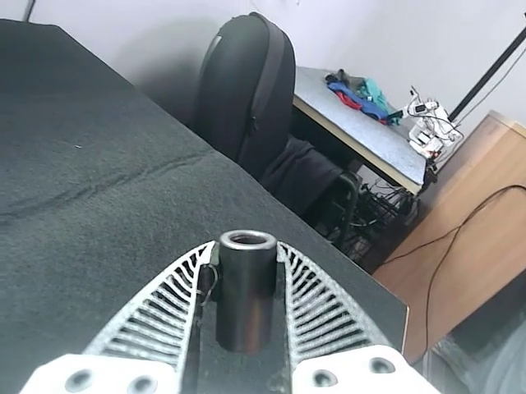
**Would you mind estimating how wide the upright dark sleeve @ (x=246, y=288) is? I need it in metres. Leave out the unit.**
0.02

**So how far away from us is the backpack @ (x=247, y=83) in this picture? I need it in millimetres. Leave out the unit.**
608

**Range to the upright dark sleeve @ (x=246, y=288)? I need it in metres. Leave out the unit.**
0.12

